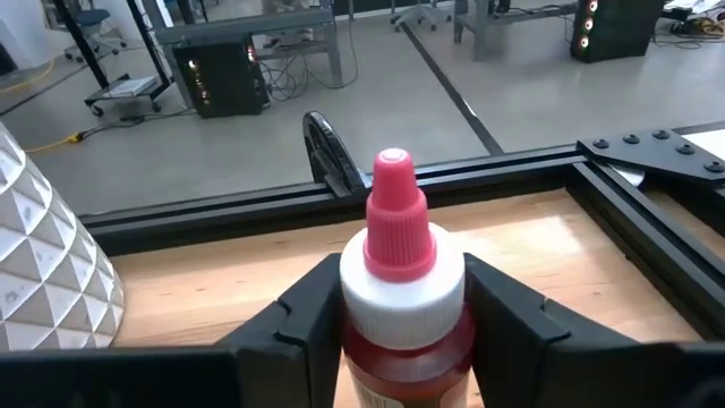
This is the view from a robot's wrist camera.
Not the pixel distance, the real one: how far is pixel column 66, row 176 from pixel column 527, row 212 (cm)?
273.5 cm
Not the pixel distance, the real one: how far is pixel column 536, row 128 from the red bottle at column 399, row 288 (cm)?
209.4 cm
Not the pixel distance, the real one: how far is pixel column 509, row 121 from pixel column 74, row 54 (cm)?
474.9 cm
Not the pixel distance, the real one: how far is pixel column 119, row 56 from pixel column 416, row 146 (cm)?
353.7 cm
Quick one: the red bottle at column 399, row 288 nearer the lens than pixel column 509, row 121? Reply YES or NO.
YES
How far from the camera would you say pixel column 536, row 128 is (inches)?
75.8 in
